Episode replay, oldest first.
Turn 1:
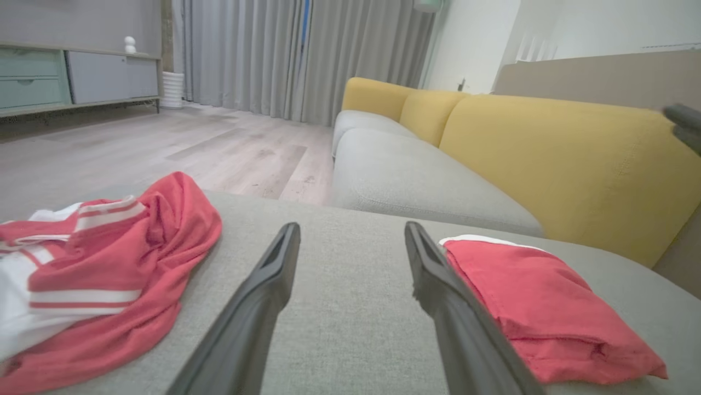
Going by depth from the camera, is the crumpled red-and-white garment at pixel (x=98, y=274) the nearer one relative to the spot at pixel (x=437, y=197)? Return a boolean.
True
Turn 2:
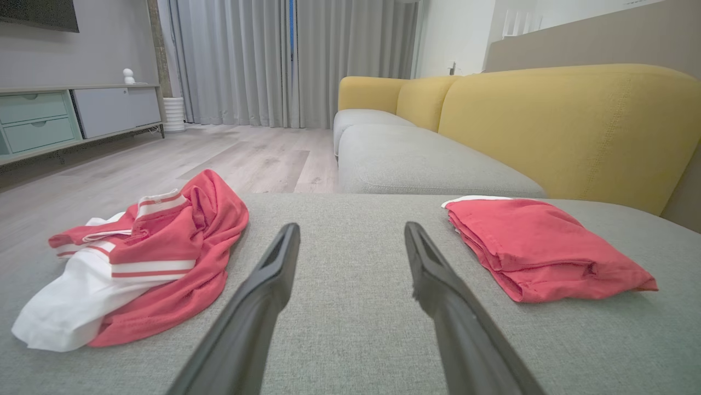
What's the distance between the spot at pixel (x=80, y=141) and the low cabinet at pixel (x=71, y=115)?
I get 16.7 cm.
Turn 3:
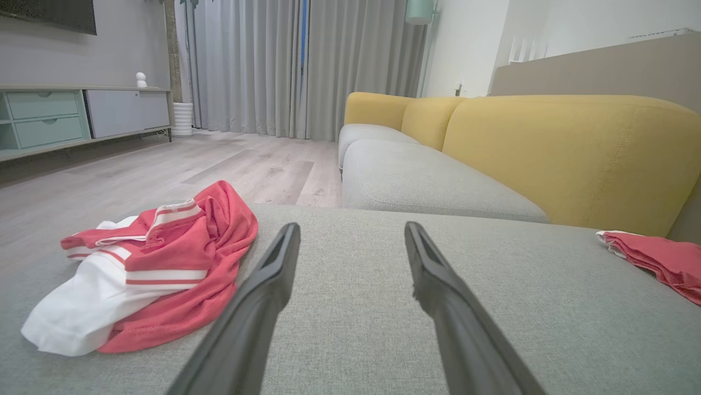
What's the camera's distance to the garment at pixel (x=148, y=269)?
That's 21.5 cm.
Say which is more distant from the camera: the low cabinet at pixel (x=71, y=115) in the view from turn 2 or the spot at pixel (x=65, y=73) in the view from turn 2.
Probably the spot at pixel (x=65, y=73) in the view from turn 2.
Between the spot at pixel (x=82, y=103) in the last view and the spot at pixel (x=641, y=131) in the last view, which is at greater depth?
The spot at pixel (x=82, y=103) in the last view, it's more distant.
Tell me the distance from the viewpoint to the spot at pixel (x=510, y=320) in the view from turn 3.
26.3 cm, roughly.
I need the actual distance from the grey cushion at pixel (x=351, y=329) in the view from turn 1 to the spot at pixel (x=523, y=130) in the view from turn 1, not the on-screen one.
About 101.4 cm.
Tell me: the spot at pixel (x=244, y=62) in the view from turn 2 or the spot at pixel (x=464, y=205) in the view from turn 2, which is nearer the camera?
Going with the spot at pixel (x=464, y=205) in the view from turn 2.
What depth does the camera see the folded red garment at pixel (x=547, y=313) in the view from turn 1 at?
Around 24.2 cm.
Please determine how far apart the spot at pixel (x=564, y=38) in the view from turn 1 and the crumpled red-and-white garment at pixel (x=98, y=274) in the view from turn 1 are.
approx 220.8 cm
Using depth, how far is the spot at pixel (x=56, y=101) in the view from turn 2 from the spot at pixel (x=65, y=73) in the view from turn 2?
Close to 64.6 cm.
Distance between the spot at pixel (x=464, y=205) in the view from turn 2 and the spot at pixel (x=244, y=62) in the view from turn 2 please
It comes to 380.0 cm.
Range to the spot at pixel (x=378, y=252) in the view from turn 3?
Around 35.2 cm.
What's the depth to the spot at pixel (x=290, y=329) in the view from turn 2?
I'd estimate 21.8 cm.
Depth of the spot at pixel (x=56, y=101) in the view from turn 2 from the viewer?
Around 150.3 cm.
